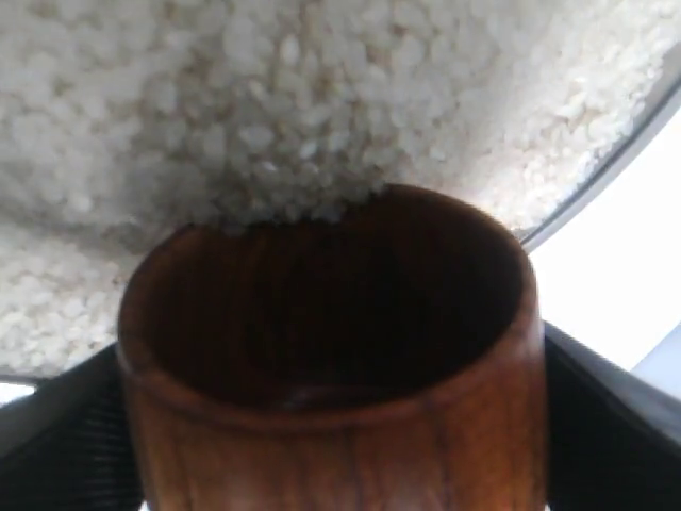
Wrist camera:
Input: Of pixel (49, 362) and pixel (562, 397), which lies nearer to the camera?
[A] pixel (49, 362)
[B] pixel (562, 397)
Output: B
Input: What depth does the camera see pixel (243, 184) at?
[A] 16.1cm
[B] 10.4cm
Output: B
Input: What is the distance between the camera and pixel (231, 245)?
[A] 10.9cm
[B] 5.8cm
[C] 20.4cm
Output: A
